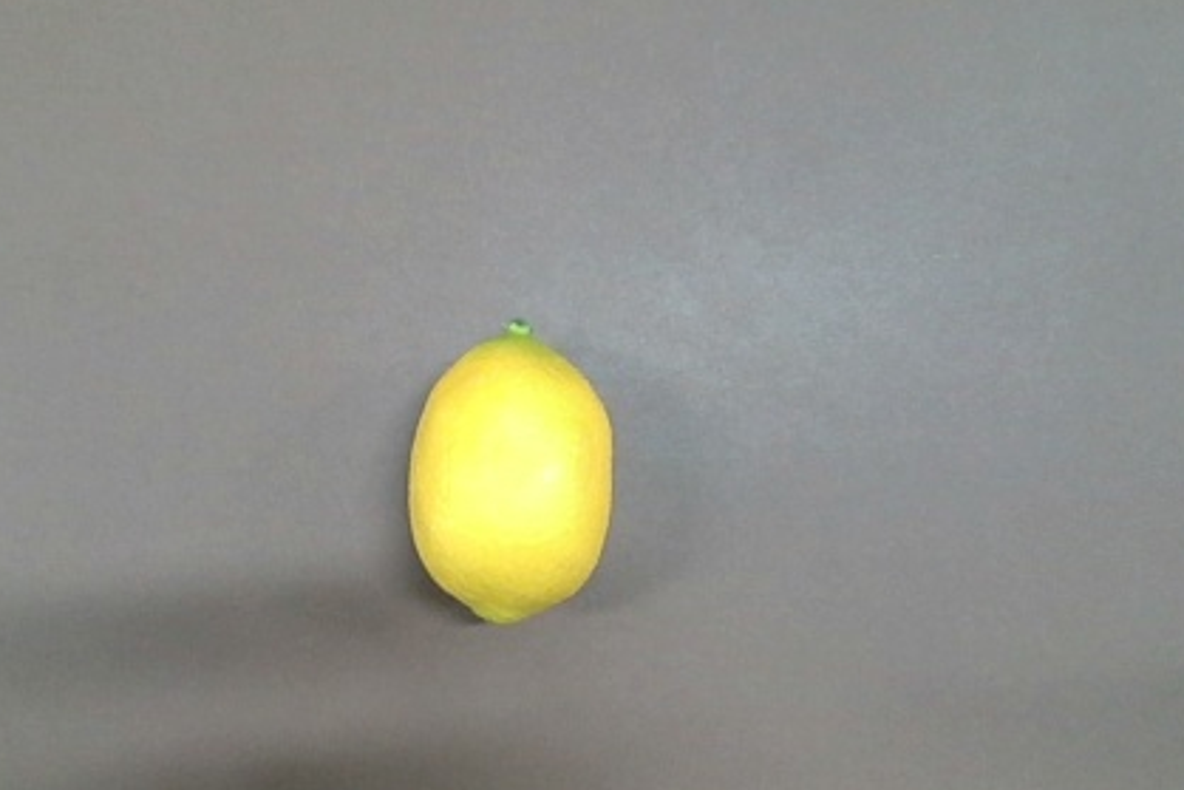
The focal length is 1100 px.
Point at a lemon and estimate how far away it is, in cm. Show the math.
Location: (514, 431)
Opposite edges: (509, 324), (509, 621)
Size in the image = 621 - 324 = 297 px
True size ≈ 9.2 cm
Distance from the camera = focal length × true size / size in the image = 1100 × 9.2 / 297 = 34.1 cm
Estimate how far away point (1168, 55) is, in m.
0.363
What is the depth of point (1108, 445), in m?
0.368
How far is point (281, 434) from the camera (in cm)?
37.4
